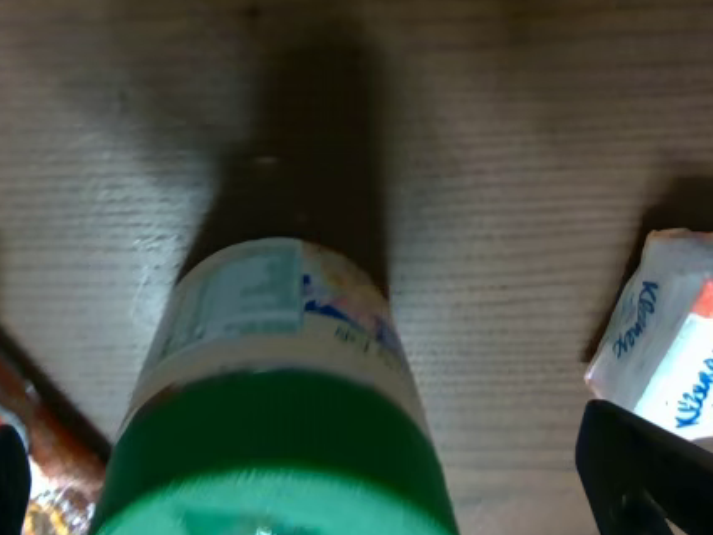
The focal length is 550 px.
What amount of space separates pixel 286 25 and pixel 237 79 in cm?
1.7

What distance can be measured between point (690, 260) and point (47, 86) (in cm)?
16.6

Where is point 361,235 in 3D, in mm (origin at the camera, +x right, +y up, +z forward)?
(1, 9, 153)

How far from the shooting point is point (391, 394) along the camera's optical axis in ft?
0.345

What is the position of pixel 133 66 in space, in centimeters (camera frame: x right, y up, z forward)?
(-5.4, 4.9, 12.5)

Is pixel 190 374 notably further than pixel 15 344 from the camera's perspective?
No

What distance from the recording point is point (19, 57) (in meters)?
0.121

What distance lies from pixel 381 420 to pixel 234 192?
0.075 m

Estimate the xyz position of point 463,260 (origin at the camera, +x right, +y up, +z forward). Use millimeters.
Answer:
(30, 2, 160)

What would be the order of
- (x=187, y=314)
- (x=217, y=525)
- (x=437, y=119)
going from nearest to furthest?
(x=217, y=525) → (x=187, y=314) → (x=437, y=119)

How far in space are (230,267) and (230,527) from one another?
0.211 feet

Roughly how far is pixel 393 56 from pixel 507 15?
0.028 m

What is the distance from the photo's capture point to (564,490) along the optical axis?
8.18 inches

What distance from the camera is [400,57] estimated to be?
0.133 m

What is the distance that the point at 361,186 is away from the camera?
0.146 metres

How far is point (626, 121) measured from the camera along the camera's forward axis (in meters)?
0.147

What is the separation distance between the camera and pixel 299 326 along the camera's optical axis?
110 millimetres

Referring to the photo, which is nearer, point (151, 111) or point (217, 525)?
point (217, 525)

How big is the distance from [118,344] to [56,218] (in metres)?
0.043

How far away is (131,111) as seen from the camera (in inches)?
5.11

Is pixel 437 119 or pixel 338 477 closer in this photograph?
pixel 338 477

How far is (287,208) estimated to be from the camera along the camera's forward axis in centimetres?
14.7

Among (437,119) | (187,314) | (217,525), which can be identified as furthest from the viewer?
(437,119)
